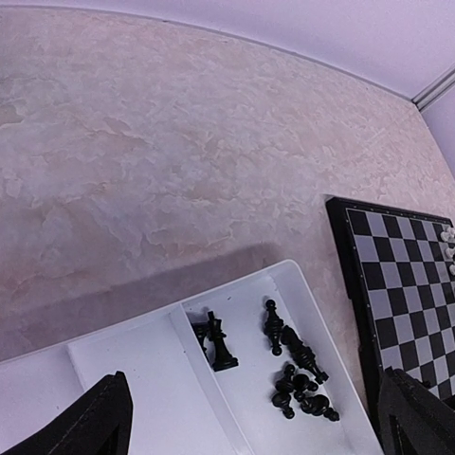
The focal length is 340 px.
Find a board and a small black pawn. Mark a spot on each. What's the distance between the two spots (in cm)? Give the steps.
Board: pixel (401, 284), depth ~ 35.9 cm
Small black pawn: pixel (272, 329), depth ~ 26.6 cm
Offset in the image plane ~ 15.8 cm
Depth offset = 35.9 - 26.6 = 9.3 cm
Straight-line distance = sqrt(offset in the image plane**2 + depth offset**2) = sqrt(15.8**2 + 9.3**2) = 18.3 cm
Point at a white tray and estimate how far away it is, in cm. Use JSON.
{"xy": [194, 409], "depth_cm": 21.7}
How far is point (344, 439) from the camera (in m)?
0.260
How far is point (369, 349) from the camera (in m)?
0.303
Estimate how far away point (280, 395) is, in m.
0.244
